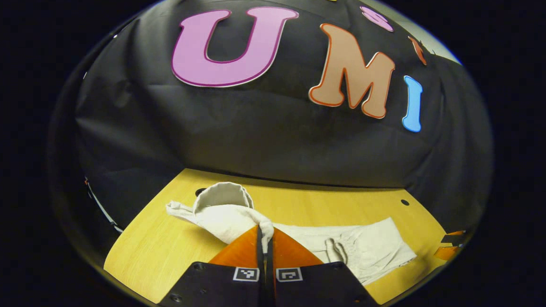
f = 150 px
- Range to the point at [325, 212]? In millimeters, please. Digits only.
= 399
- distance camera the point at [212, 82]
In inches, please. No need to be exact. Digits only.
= 12
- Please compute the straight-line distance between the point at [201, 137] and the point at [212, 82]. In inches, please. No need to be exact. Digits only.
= 7
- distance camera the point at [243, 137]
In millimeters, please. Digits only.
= 399
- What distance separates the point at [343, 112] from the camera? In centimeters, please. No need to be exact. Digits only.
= 38
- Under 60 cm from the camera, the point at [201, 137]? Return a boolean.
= true
